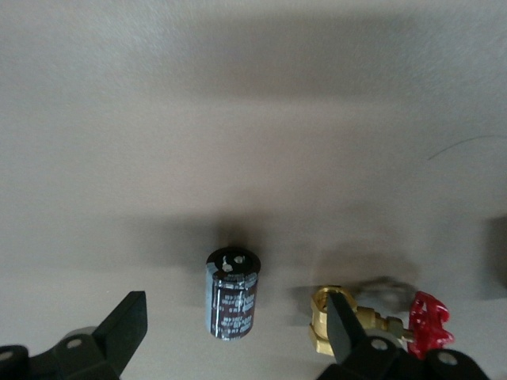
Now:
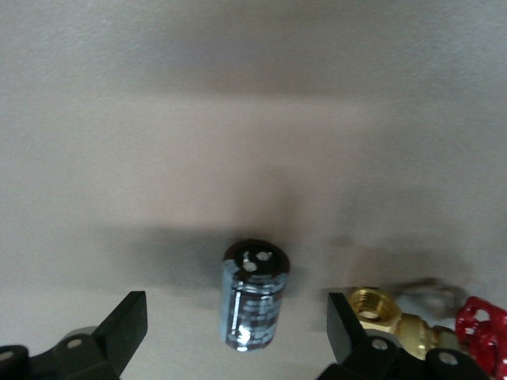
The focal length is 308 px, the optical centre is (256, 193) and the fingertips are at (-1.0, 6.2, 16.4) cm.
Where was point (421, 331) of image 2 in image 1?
[373, 320]
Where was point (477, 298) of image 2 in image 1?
[422, 293]
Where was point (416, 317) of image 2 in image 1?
[370, 309]
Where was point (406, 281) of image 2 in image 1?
[364, 279]
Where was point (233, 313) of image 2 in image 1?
[215, 307]
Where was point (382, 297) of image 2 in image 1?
[342, 293]
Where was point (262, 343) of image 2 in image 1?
[240, 332]
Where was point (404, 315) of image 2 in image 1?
[360, 308]
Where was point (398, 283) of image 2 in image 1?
[357, 282]
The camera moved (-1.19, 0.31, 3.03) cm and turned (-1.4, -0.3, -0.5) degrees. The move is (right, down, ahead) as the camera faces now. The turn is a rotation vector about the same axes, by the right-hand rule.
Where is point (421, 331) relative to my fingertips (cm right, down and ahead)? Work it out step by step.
Same point in image 1: (373, 320)
Lens distortion: small
With the camera's turn undone = (373, 320) rotated by (1.4, 0.3, 0.5) degrees = (373, 313)
Disparity in x = 373 - 421 = -48 px
Pixels from centre = 373 - 256 = 117 px
Depth = (focal length * move right - pixels from centre * move ahead) / disparity = (308 * (-1.19) - 117 * 3.03) / (-48) = (-366.52 - 354.51) / (-48) = -721.03 / (-48) = 15.0 cm
Right of the camera ≈ 8.2 cm
Down from the camera ≈ 6.8 cm
Offset = (right, down, depth) - fingertips = (8.2, 6.8, 15.0) - (-1.0, 6.2, 16.4) = (9.2, 0.6, -1.4) cm
Would the fingertips close on that exact spot? no
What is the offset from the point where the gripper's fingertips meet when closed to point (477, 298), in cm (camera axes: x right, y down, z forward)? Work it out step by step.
Same point in image 1: (422, 293)
Lens distortion: small
With the camera's turn undone = (422, 293) rotated by (1.4, 0.3, 0.5) degrees = (422, 286)
Disparity in x = 422 - 477 = -55 px
Pixels from centre = 422 - 256 = 166 px
Depth = (focal length * move right - pixels from centre * move ahead) / disparity = (308 * (-1.19) - 166 * 3.03) / (-55) = (-366.52 - 502.98) / (-55) = -869.5 / (-55) = 15.8 cm
Right of the camera ≈ 11.5 cm
Down from the camera ≈ 5.5 cm
Offset = (right, down, depth) - fingertips = (11.5, 5.5, 15.8) - (-1.0, 6.2, 16.4) = (12.5, -0.7, -0.6) cm
Would the fingertips close on that exact spot? no
